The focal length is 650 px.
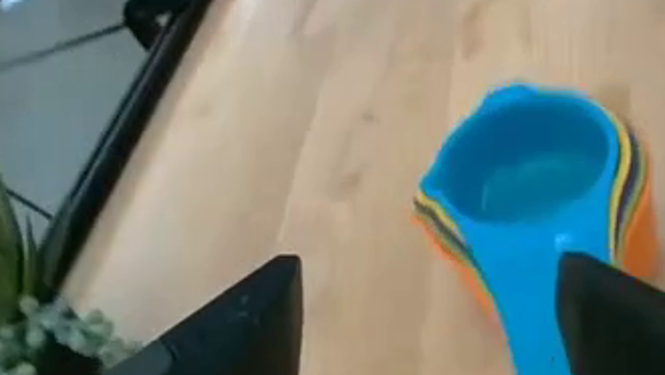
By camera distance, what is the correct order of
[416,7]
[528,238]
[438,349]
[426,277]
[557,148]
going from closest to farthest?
[528,238] → [557,148] → [438,349] → [426,277] → [416,7]

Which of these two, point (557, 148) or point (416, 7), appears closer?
point (557, 148)

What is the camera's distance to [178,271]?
1.241 ft

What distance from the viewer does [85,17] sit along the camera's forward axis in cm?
335.4

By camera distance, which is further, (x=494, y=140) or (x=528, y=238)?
(x=494, y=140)

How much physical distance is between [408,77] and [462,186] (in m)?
0.165

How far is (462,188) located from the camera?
0.246 m

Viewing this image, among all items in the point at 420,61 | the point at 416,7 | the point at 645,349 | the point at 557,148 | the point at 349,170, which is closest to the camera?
the point at 645,349

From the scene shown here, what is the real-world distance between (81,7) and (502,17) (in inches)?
137.40

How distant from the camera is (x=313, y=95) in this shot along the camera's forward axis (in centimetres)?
43.3

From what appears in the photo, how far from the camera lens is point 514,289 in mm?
198

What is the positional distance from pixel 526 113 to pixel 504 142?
14mm

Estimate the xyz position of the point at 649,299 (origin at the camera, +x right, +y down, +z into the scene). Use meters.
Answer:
(0.042, 0.015, 0.083)

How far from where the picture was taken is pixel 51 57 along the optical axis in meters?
3.204

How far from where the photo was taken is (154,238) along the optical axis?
1.346 feet

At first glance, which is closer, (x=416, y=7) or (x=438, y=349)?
(x=438, y=349)

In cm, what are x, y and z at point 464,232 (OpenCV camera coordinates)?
(4.4, 1.5, 21.6)

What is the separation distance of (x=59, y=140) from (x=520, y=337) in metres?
2.648

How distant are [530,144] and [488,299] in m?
0.069

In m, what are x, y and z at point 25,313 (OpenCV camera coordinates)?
(-0.139, 0.057, 0.302)

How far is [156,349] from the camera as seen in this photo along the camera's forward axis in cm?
7.4

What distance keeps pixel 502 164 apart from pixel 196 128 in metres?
0.281

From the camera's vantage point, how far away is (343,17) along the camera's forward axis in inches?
18.94
